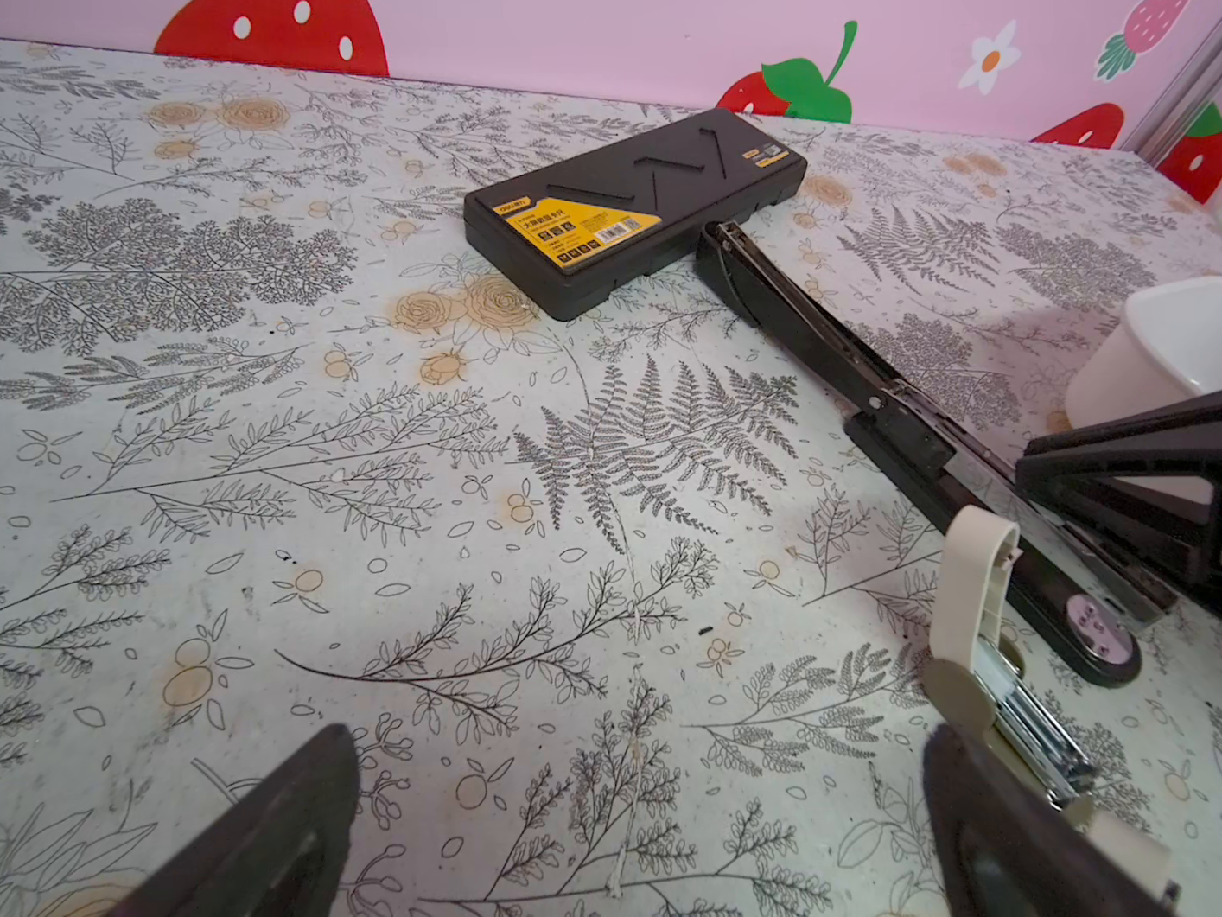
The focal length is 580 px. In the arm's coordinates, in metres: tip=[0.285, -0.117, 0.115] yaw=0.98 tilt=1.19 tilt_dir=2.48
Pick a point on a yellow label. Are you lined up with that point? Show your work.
Yellow label: pixel (568, 231)
Going straight down, the gripper lands at: (576, 859)
Gap right in the image: about -0.026 m
Gap up in the image: about 0.261 m
Image right, in the arm's axes = (cos(yaw), sin(yaw)) = (cos(0.98), sin(0.98)) = (0.557, 0.830)
Image up, in the arm's axes = (-sin(yaw), cos(yaw)) = (-0.830, 0.557)
Move = gap right * image right + gap up * image up = -0.026 * (0.557, 0.830) + 0.261 * (-0.830, 0.557) = (-0.231, 0.124) m
Target = tip + move = (0.285, -0.117) + (-0.231, 0.124) = (0.054, 0.007) m
Length of the move = sqrt((-0.231)^2 + 0.124^2) = 0.262 m
Lined up (within 0.02 m)? 0.262 >= 0.02, so no
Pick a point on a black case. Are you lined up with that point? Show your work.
Black case: pixel (677, 173)
Going straight down, the gripper lands at: (576, 859)
Gap right in the image: about 0.040 m
Gap up in the image: about 0.344 m
Image right, in the arm's axes = (cos(yaw), sin(yaw)) = (cos(0.98), sin(0.98)) = (0.557, 0.830)
Image up, in the arm's axes = (-sin(yaw), cos(yaw)) = (-0.830, 0.557)
Move = gap right * image right + gap up * image up = 0.040 * (0.557, 0.830) + 0.344 * (-0.830, 0.557) = (-0.263, 0.225) m
Target = tip + move = (0.285, -0.117) + (-0.263, 0.225) = (0.022, 0.108) m
Length of the move = sqrt((-0.263)^2 + 0.225^2) = 0.346 m
Lined up (within 0.02 m)? 0.346 >= 0.02, so no
